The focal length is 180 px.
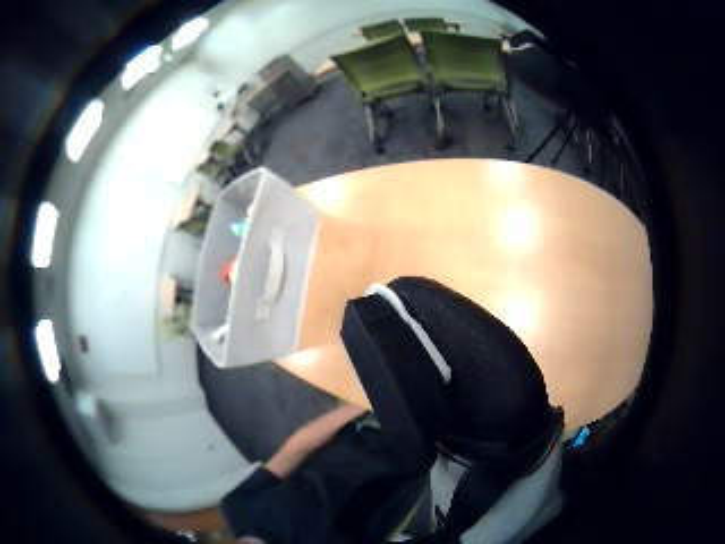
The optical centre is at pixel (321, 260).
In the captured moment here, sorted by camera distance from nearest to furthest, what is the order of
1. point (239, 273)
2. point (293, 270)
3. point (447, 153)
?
point (239, 273) < point (293, 270) < point (447, 153)

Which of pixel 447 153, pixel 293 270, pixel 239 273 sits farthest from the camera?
pixel 447 153

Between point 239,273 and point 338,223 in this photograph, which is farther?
point 338,223

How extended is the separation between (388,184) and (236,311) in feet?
1.198

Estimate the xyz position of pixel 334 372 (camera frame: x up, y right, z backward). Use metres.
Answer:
(-0.223, 0.024, -0.309)

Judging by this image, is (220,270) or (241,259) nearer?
(241,259)

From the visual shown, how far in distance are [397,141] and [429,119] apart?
388 millimetres

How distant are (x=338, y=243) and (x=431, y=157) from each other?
124.0 centimetres

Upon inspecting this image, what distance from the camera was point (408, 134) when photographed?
1.160 metres

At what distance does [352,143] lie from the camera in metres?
1.466

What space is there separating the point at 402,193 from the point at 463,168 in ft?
0.449

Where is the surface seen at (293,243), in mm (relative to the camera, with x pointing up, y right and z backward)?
(32, -55, -334)

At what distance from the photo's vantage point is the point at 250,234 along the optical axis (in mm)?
256

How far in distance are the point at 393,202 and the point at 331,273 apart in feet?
0.610

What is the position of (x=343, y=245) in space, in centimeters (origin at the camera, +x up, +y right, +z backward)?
(3.0, 4.4, -35.8)

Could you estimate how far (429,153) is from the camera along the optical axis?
104.5cm

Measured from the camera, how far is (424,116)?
110.0 cm

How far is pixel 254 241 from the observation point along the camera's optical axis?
10.40 inches

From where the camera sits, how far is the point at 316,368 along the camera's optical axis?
0.329 metres

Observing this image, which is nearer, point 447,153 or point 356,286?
point 356,286

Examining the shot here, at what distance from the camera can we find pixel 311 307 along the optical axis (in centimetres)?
36.2

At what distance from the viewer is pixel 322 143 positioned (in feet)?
5.554

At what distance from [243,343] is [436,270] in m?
0.334
